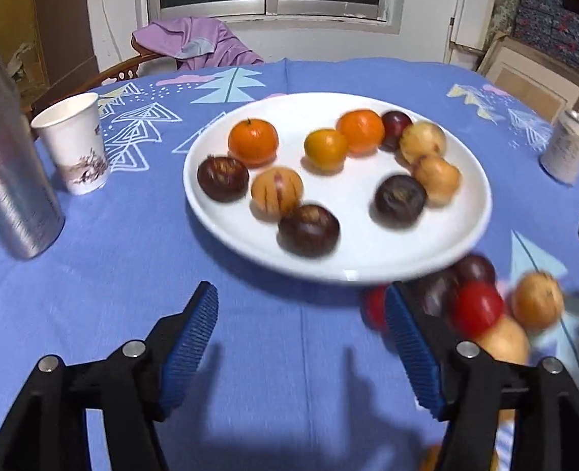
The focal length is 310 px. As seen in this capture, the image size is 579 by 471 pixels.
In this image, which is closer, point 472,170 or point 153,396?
point 153,396

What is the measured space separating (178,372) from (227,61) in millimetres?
989

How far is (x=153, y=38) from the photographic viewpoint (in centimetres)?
83.9

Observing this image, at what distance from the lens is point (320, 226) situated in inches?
7.76

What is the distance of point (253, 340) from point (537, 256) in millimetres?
247

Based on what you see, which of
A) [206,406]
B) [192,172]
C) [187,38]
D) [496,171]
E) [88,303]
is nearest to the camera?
[206,406]

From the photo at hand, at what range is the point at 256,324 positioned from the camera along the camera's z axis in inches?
7.17

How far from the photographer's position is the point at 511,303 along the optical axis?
186mm

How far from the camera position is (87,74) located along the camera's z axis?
95.5cm

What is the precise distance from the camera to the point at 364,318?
18.6cm

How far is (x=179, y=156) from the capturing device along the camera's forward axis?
304 mm

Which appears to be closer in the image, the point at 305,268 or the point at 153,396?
the point at 153,396

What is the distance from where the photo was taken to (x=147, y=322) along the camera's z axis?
0.584ft

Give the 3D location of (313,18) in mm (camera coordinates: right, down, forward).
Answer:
(99, -954, 1135)

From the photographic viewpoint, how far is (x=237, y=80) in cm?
43.9

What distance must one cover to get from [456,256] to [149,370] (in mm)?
170

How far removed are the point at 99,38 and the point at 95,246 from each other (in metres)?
1.32

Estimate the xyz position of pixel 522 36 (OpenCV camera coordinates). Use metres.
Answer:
(1.179, -0.974, 0.998)

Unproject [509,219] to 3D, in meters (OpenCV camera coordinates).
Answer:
(0.211, -0.011, 0.247)

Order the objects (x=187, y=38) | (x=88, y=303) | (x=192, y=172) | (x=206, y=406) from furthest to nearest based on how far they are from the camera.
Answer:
(x=187, y=38) > (x=192, y=172) > (x=88, y=303) > (x=206, y=406)

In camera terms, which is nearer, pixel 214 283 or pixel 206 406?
pixel 206 406

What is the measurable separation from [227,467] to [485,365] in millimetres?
130

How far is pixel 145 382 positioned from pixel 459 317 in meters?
0.15
